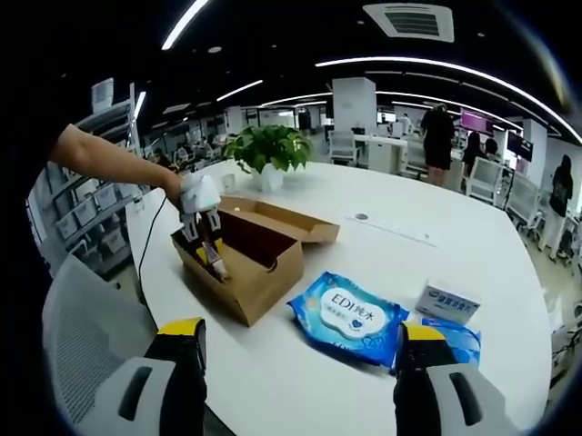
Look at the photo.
Operator: Straight-line distance, the table seen at (427,245) to the point at (295,302) (millimetres)? Tell me briefly.
Robot: Straight line: 387mm.
Operator: State how much farther from the camera the point at (375,125) is than the point at (335,350). I need it in millimetres. Tell me briefly.
Robot: 4484mm behind.
Operator: depth from camera for the table seen at (427,245)
I need it in millimetres. Tell me briefly.
Robot: Looks like 435mm.
